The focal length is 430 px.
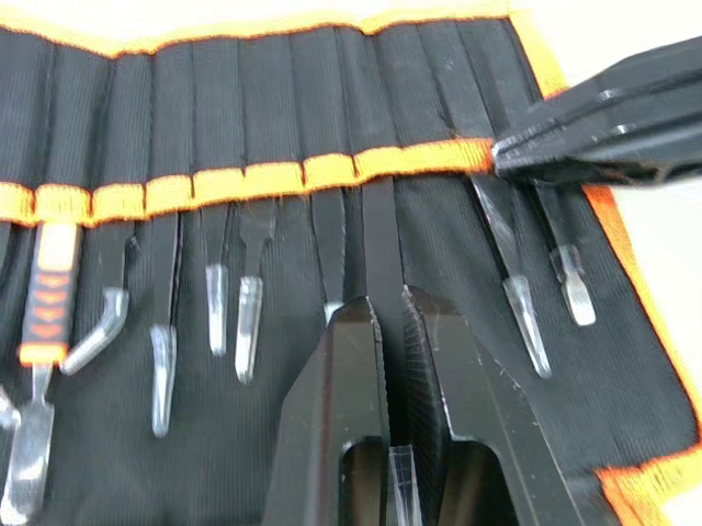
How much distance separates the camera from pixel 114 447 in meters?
0.10

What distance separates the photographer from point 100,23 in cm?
15.0

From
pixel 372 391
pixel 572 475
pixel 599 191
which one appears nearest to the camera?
pixel 372 391

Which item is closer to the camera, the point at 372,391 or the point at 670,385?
the point at 372,391

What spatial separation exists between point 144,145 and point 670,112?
14.2 centimetres

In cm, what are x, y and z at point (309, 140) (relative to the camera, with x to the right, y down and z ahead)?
(-1.2, -3.8, 13.3)

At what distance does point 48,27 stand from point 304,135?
10.0 cm

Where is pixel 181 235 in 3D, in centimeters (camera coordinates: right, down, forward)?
(-4.8, -0.8, 12.3)

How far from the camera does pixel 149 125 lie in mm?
132

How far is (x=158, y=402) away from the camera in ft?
0.34

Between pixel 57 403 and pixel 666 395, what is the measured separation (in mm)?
151

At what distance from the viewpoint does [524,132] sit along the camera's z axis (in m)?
0.12

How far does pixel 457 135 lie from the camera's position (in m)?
0.13

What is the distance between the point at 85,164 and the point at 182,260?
43 millimetres

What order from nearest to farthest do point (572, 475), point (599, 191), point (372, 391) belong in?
point (372, 391) < point (572, 475) < point (599, 191)

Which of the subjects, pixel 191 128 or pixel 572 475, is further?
pixel 191 128

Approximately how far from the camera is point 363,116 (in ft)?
0.45

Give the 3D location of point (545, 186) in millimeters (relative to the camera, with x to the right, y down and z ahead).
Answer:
(59, -23, 130)

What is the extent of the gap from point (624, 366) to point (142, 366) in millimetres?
124

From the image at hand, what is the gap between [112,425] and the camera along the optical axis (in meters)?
0.10

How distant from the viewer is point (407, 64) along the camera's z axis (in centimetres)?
14.6

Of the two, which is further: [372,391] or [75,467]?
[75,467]
